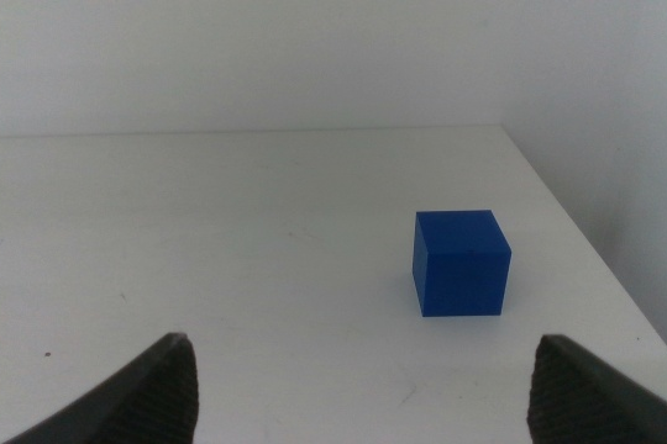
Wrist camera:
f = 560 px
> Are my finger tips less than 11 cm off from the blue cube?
no
